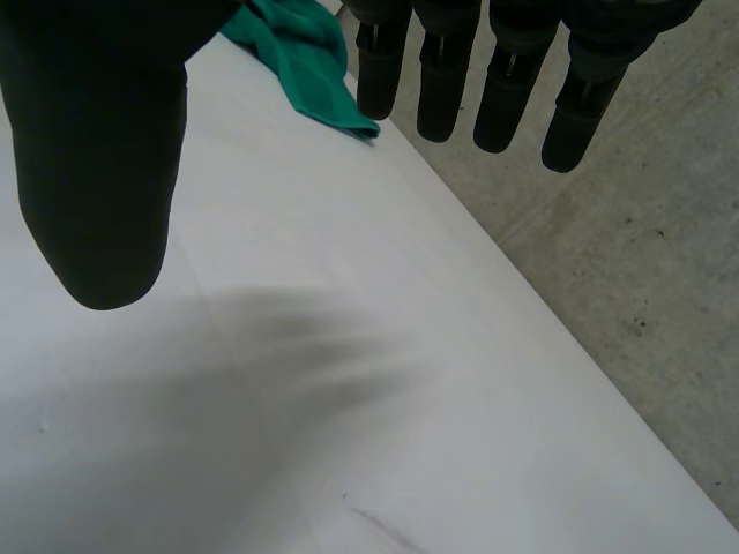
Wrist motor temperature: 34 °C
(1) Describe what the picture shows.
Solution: A black robotic hand reaches over a white table with a green cloth near its edge, and a grey concrete-like floor is visible beyond it.
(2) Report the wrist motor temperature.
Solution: The wrist motor temperature is 34 °C.
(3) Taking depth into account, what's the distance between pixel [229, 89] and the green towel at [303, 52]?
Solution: 20.0 centimeters
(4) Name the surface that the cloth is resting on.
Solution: A white table
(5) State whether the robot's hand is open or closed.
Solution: Open, with fingers extended
